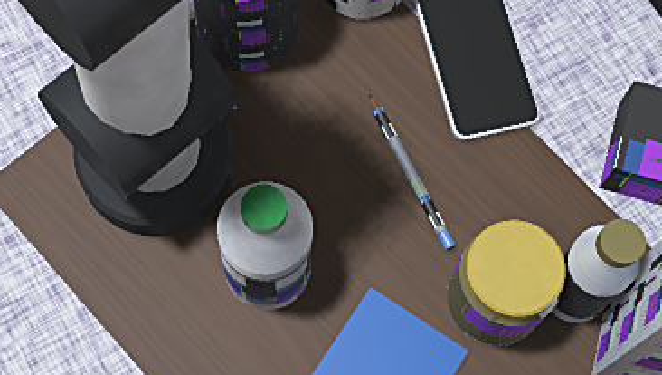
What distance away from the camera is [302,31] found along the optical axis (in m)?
1.007

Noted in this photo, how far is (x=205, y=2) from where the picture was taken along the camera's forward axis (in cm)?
89.6

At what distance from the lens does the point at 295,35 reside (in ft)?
3.241

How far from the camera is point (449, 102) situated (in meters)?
0.984

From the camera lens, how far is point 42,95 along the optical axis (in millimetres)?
813

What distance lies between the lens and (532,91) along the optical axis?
38.94 inches

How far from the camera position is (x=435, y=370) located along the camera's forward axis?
922mm

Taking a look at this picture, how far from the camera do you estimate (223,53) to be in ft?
3.162
